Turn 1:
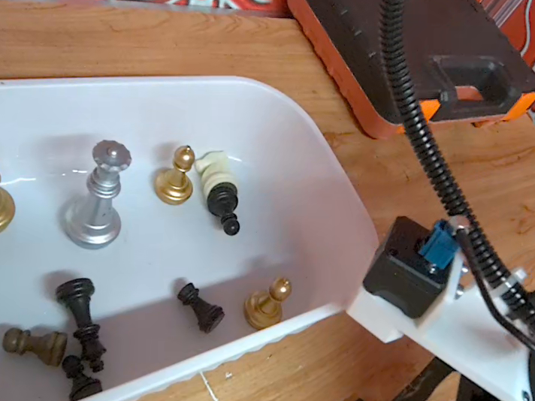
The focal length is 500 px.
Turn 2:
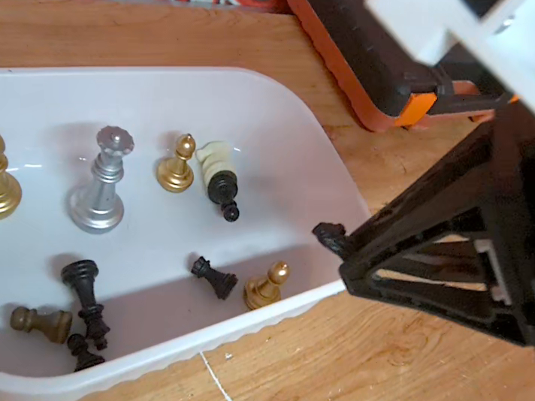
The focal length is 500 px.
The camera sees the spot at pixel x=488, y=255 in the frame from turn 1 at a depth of 0.201 m.
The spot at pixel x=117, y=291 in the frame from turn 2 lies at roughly 0.296 m from the camera.
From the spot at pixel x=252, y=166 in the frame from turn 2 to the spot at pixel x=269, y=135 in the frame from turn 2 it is 0.027 m.
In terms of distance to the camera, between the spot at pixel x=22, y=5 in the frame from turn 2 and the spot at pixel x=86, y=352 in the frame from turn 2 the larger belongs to the spot at pixel x=22, y=5 in the frame from turn 2.
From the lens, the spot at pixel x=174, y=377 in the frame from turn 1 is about 0.214 m away.
